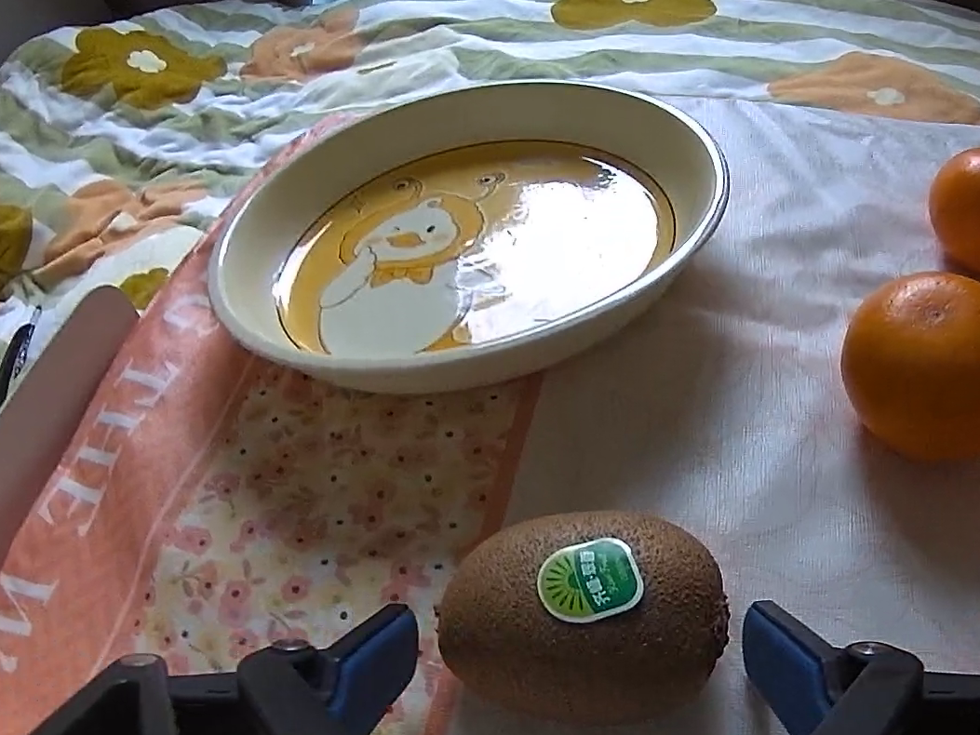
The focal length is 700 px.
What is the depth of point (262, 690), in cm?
8.4
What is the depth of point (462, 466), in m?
0.203
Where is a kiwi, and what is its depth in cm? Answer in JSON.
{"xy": [628, 666], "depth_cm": 13.3}
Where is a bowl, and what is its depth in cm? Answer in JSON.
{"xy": [463, 238], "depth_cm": 26.5}
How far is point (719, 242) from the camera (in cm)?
25.5
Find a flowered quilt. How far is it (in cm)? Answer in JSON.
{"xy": [95, 158], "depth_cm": 77.1}
